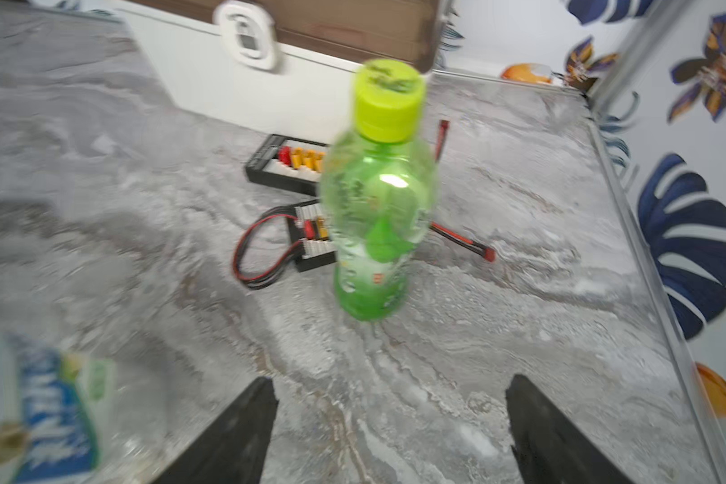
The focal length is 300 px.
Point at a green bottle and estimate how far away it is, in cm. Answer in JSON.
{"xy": [377, 185], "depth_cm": 13.8}
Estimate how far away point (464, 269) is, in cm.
32.8
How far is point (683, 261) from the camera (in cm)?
35.5
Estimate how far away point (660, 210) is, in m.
0.398
